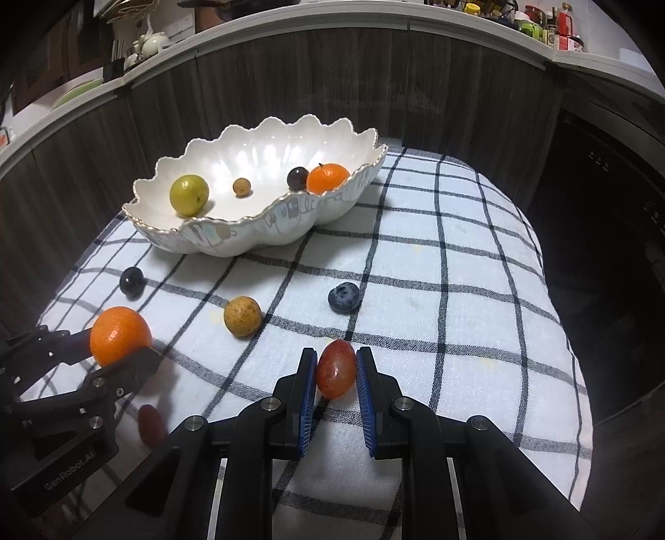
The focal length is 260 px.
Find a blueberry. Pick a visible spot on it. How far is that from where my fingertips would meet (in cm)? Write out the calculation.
Where the fingertips would meet: pixel (338, 356), depth ≈ 12.9 cm
Blueberry: pixel (345, 297), depth ≈ 16.9 cm
Ahead = object depth - fingertip depth = 16.9 - 12.9 = 4.0 cm
Right of the fingertips ≈ 0.5 cm
Down from the fingertips ≈ -2.9 cm
Straight-line distance = sqrt(ahead^2 + right^2 + down^2) = sqrt(4.0^2 + 0.5^2 + (-2.9)^2) = 5.0 cm
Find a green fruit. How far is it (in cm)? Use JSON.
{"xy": [188, 195], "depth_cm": 23.1}
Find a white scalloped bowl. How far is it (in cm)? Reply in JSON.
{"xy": [232, 225], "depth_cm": 15.2}
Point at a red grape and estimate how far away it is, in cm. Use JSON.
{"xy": [336, 370], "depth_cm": 11.2}
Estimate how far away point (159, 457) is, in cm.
4.4
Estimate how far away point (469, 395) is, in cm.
12.6
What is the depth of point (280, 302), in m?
0.184
